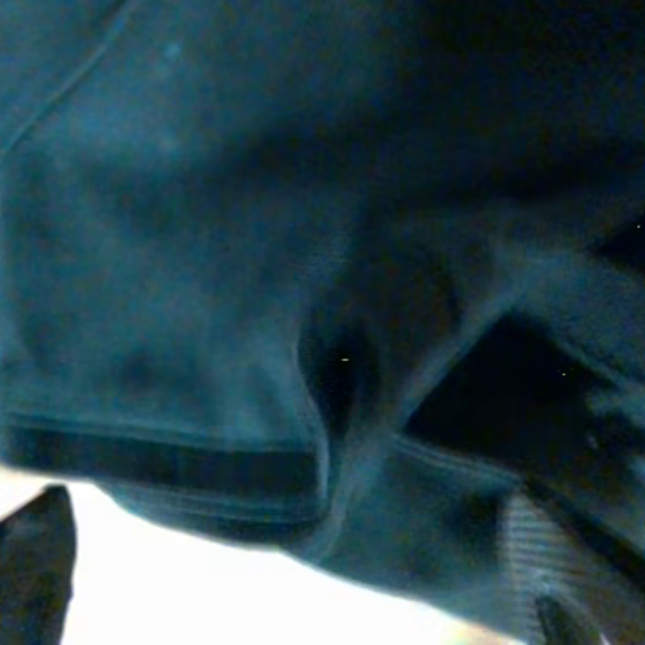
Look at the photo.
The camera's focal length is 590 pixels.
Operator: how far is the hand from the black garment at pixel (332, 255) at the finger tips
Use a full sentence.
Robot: The gap from the gripper tips to the black garment at pixel (332, 255) is around 67 millimetres.
